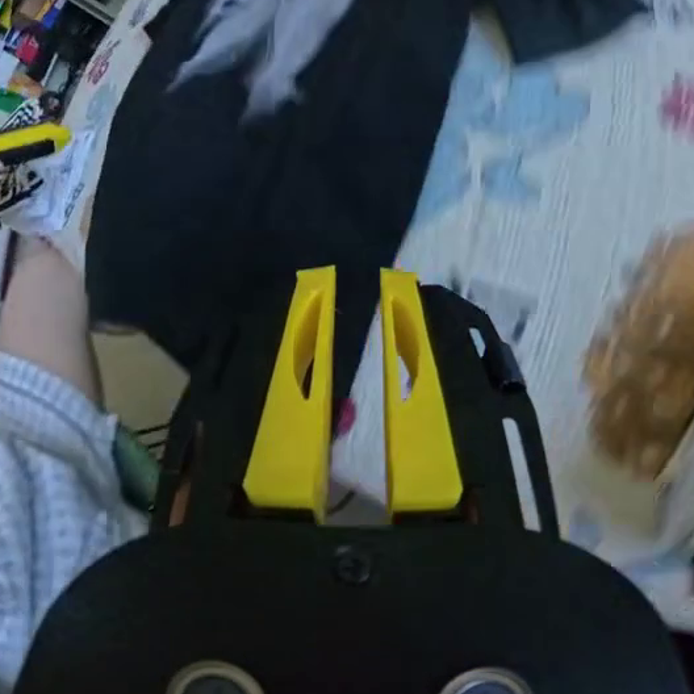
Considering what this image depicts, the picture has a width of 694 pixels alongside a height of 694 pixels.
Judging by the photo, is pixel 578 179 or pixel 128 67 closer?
pixel 578 179

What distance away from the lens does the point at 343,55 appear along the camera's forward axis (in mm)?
236

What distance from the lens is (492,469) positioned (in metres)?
0.066

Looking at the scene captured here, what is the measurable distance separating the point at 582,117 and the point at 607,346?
13.9cm

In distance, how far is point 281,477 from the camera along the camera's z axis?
67 millimetres

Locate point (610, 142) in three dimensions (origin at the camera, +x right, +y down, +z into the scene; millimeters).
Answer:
(157, -115, 162)

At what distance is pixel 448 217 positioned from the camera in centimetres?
21.3

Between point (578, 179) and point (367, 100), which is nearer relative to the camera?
point (578, 179)

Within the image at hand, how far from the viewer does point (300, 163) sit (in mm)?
258

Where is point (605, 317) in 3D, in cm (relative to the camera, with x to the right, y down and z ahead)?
(14.1, -1.1, 17.4)

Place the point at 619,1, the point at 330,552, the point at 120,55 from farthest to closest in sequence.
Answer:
the point at 120,55, the point at 619,1, the point at 330,552

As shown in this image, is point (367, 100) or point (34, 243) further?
point (34, 243)

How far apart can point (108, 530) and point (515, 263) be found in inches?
17.77

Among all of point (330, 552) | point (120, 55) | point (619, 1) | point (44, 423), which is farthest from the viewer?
point (120, 55)

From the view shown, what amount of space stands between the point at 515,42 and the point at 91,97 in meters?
0.706

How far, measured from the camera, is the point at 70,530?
291 mm

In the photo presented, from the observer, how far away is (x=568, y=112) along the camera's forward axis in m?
0.172

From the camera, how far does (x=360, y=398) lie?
249 mm

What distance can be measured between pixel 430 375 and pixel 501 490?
0.099 ft

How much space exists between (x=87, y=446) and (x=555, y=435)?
18.18 inches

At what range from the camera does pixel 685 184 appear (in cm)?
14.3

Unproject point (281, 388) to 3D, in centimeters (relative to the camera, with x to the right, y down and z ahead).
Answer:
(-1.4, 0.9, 8.2)

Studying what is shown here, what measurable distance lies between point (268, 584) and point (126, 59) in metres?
0.716
